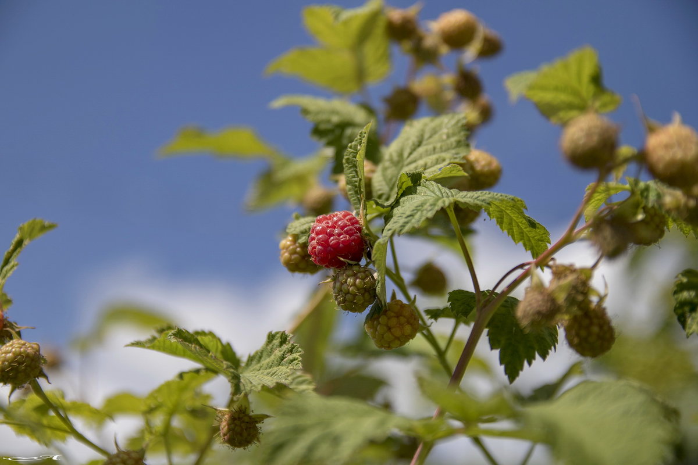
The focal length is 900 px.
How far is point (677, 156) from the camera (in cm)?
22.2
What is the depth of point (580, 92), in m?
0.297
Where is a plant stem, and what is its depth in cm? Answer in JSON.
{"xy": [465, 254], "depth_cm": 26.7}
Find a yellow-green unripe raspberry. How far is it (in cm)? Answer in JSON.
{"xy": [589, 140], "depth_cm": 22.7}
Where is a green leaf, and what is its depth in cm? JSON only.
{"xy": [486, 201], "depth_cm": 25.1}
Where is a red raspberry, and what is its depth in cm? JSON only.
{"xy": [335, 240], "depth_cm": 26.3}
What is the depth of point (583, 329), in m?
0.268
